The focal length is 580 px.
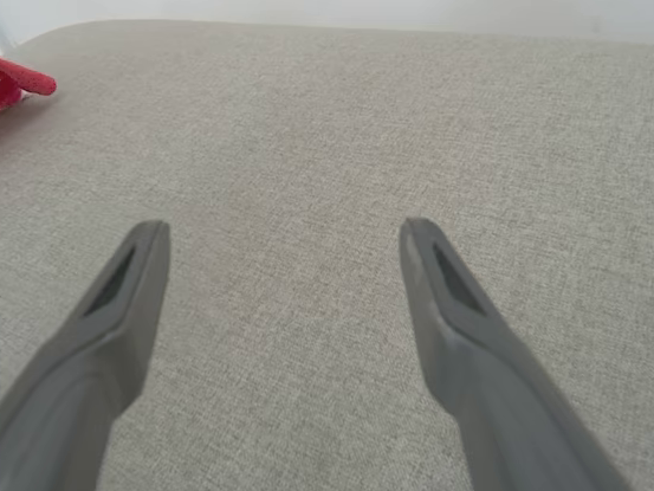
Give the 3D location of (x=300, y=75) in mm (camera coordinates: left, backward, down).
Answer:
(15, -331, -100)

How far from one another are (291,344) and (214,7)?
0.533 meters

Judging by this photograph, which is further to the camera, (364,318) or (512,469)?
(364,318)

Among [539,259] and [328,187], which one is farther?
[328,187]

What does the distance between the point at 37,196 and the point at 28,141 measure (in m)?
0.069

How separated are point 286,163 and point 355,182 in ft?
0.123

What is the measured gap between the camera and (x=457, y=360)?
0.279ft

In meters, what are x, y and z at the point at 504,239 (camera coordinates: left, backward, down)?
(-0.063, -0.211, -0.002)

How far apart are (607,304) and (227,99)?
0.224 m

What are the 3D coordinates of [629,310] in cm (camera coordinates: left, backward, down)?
(-9.3, -18.4, 2.0)

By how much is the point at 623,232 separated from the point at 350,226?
9.7 cm

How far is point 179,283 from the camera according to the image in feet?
0.755

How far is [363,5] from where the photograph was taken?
0.530 metres

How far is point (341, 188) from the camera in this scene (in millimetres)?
247

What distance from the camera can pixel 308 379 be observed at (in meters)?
0.191

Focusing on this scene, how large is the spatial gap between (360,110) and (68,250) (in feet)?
0.506

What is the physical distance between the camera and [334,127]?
281 millimetres

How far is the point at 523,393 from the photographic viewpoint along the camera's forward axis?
0.077 meters

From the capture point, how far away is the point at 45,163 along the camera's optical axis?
31.6 cm

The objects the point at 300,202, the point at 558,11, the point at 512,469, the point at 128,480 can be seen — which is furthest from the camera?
the point at 558,11

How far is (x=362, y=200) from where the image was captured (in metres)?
0.239

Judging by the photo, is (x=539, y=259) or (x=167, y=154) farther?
(x=167, y=154)

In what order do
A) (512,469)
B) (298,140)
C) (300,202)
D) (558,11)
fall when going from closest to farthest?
1. (512,469)
2. (300,202)
3. (298,140)
4. (558,11)
